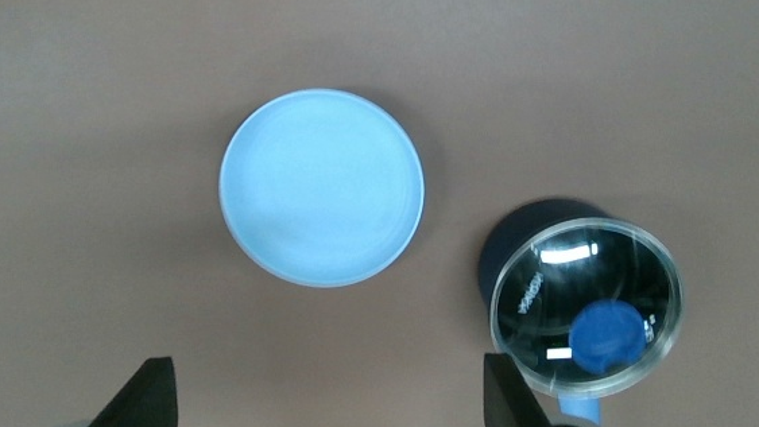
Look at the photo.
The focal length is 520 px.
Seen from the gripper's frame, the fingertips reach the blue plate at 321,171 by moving 3 centimeters to the left, 2 centimeters up and 37 centimeters forward.
